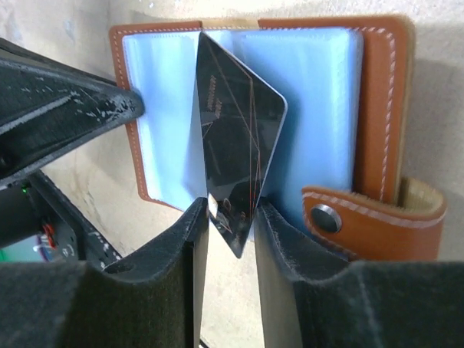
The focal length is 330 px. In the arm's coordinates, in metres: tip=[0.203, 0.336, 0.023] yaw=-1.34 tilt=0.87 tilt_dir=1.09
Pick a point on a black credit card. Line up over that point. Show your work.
Black credit card: pixel (241, 133)
Where the gripper would land: (231, 203)
Offset right in the image ≈ 0.015 m
Offset up in the image ≈ 0.038 m
Image right, in the arm's axes = (cos(yaw), sin(yaw)) = (cos(-1.34), sin(-1.34)) = (0.229, -0.973)
Image up, in the arm's axes = (-sin(yaw), cos(yaw)) = (0.973, 0.229)
Move = offset right * image right + offset up * image up = 0.015 * (0.229, -0.973) + 0.038 * (0.973, 0.229) = (0.040, -0.006) m
New position = tip + move = (0.203, 0.336) + (0.040, -0.006) = (0.243, 0.330) m
Distance to move = sqrt(0.040^2 + (-0.006)^2) = 0.040 m
Already lined up (within 0.02 m)? 0.040 >= 0.02, so no
